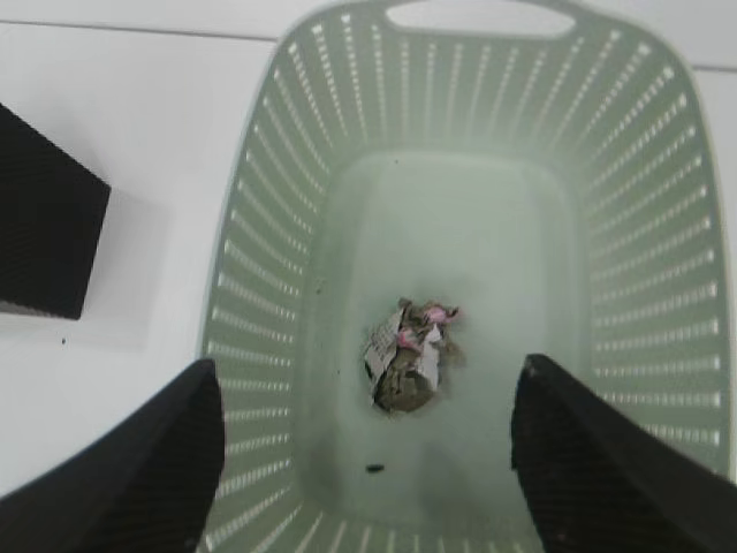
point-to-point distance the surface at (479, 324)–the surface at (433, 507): 8.1 cm
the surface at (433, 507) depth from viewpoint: 24.1 cm
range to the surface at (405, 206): 27.7 cm
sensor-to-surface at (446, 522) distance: 23.9 cm
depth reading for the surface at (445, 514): 24.0 cm
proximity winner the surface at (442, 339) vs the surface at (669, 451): the surface at (669, 451)
